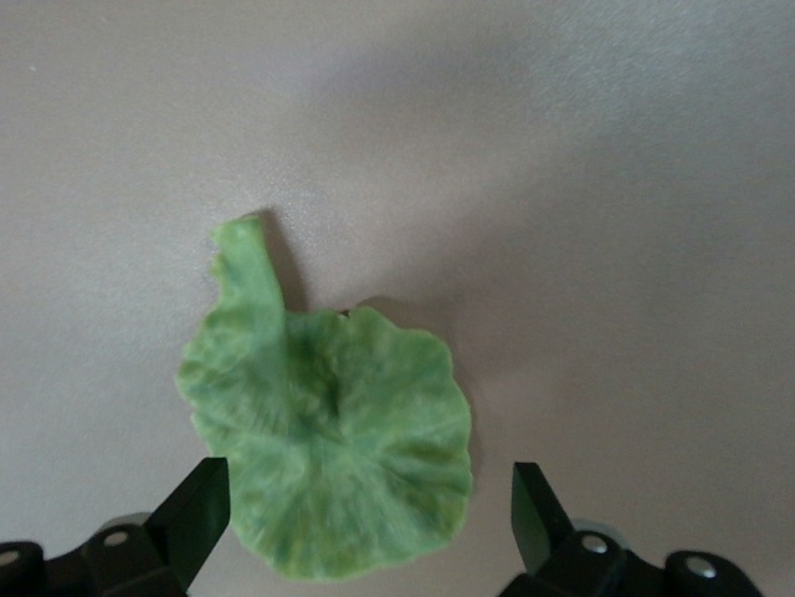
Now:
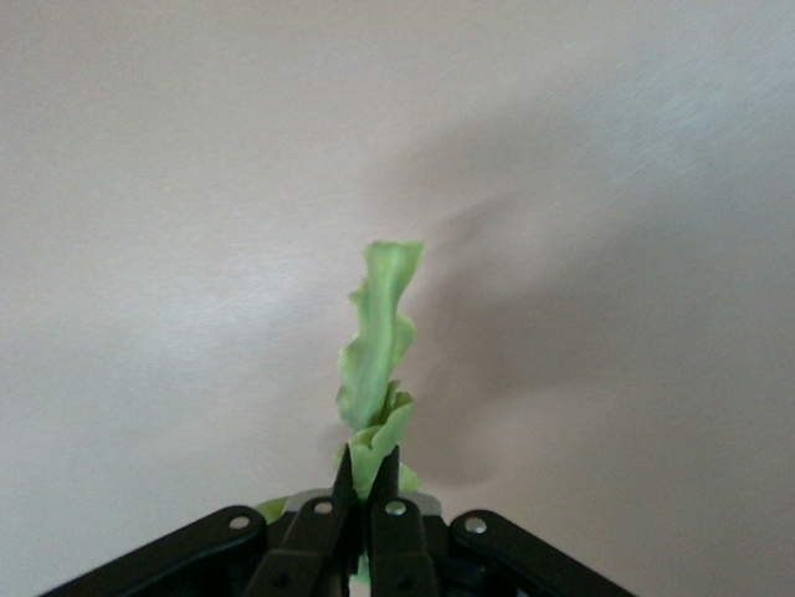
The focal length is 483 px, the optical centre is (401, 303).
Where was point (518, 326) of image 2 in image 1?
[524, 214]
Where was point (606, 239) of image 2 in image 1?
[632, 85]
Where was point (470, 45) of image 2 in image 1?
out of view
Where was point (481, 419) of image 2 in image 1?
[486, 339]
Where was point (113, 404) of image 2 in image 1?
[19, 370]
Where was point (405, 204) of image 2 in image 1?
[362, 61]
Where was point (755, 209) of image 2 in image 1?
out of view
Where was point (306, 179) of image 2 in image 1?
[223, 38]
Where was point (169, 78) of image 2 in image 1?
out of view
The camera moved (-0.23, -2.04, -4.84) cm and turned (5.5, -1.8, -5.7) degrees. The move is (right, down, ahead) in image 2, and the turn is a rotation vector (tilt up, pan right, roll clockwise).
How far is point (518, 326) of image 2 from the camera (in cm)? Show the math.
Same point in image 1: (524, 214)
Lens distortion: small
With the camera's turn undone = (524, 214) rotated by (-5.5, 1.8, 5.7) degrees = (545, 274)
Disparity in y = 274 - 326 = -52 px
Pixels from centre = 274 - 303 = -29 px
Depth = (focal length * move down - pixels from centre * move ahead) / disparity = (483 * (-2.04) - (-29) * (-4.84)) / (-52) = (-985.32 - 140.36) / (-52) = -1125.68 / (-52) = 21.6 cm
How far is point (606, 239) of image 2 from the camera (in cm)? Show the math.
Same point in image 1: (632, 85)
Lens distortion: small
With the camera's turn undone = (632, 85) rotated by (-5.5, 1.8, 5.7) degrees = (660, 159)
Disparity in y = 159 - 239 = -80 px
Pixels from centre = 159 - 303 = -144 px
Depth = (focal length * move down - pixels from centre * move ahead) / disparity = (483 * (-2.04) - (-144) * (-4.84)) / (-80) = (-985.32 - 696.96) / (-80) = -1682.28 / (-80) = 21.0 cm
